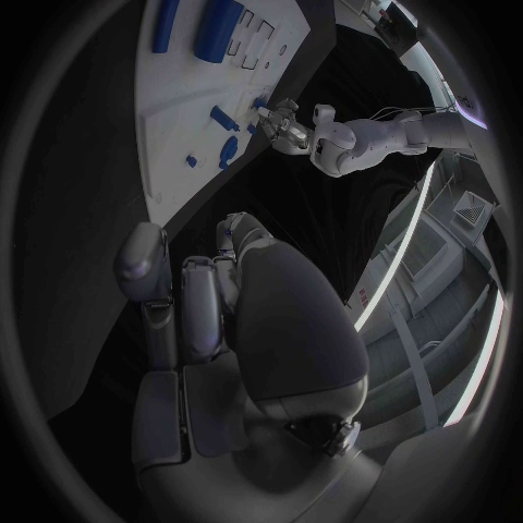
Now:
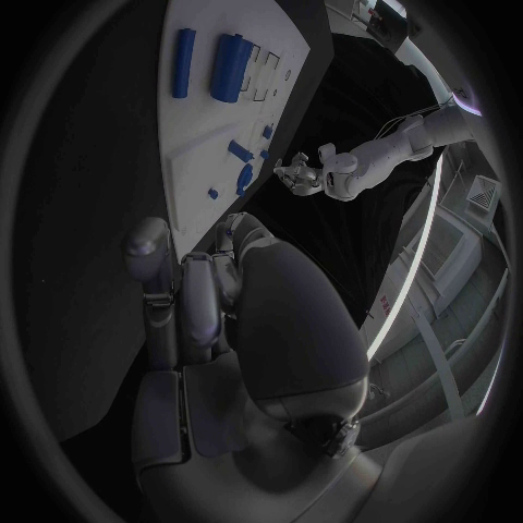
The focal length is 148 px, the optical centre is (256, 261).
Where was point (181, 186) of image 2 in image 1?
[155, 148]
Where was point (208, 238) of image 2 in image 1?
[187, 211]
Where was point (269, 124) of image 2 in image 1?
[259, 98]
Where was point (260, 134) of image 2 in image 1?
[249, 106]
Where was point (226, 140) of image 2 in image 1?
[208, 104]
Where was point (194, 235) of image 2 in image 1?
[170, 205]
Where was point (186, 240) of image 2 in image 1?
[162, 209]
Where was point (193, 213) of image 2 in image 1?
[168, 179]
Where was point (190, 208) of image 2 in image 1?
[165, 174]
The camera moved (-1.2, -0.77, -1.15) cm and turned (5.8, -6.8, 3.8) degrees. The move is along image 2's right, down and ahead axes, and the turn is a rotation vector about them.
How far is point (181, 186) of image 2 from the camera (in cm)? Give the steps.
Same point in image 1: (155, 148)
Lens distortion: too large to triangulate
Depth ≈ 16.2 cm
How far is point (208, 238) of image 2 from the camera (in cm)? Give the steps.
Same point in image 1: (187, 211)
Lens distortion: too large to triangulate
Depth ≈ 40.2 cm
